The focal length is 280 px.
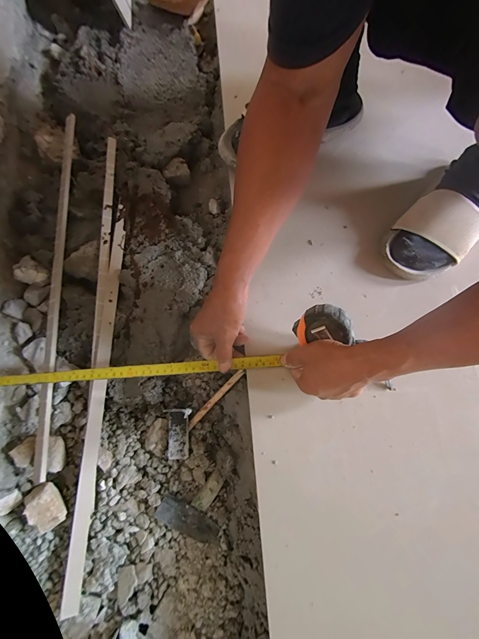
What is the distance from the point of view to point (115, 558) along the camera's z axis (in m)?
0.382

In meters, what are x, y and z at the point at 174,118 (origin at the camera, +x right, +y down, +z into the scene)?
(-0.128, -0.399, 0.554)

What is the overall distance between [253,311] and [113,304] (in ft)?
0.729

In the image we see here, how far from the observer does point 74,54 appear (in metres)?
0.547

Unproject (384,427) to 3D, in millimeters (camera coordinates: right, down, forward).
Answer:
(200, 148, 384)

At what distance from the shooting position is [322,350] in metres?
0.328

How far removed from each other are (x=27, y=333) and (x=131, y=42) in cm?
63.5

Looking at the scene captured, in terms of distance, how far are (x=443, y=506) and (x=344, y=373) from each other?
0.238 m

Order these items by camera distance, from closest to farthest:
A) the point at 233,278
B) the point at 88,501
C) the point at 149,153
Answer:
the point at 233,278 → the point at 88,501 → the point at 149,153

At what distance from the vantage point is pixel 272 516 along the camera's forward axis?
0.347 m

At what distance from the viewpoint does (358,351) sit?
29.6 centimetres

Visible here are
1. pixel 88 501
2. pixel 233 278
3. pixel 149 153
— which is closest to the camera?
pixel 233 278

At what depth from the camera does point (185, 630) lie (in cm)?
37.4

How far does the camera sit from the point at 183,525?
0.396 metres

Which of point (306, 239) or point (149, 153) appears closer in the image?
point (306, 239)

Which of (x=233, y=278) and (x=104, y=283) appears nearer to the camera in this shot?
(x=233, y=278)

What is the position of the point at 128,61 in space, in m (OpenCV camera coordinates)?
(-0.227, -0.529, 0.572)

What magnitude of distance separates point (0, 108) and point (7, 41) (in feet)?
0.434

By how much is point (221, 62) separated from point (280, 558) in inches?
33.24

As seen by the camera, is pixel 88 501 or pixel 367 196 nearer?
pixel 88 501

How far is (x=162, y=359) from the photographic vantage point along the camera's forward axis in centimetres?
42.8

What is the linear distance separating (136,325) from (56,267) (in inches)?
5.94

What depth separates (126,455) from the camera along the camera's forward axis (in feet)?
1.379
